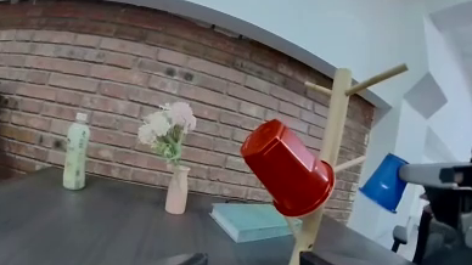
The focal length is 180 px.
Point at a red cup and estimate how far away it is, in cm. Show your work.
Pixel: (299, 180)
Opposite edges: (266, 189), (307, 148)
Size in the image = sqrt((307 - 266)^2 + (189 - 148)^2) = 58 px
True size: about 5.3 cm
Depth = focal length * true size / size in the image = 180 * 5.3 / 58 = 16.4 cm
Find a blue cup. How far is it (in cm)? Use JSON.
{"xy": [386, 190], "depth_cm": 22.4}
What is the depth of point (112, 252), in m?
0.251
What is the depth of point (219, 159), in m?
0.736
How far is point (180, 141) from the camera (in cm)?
45.3
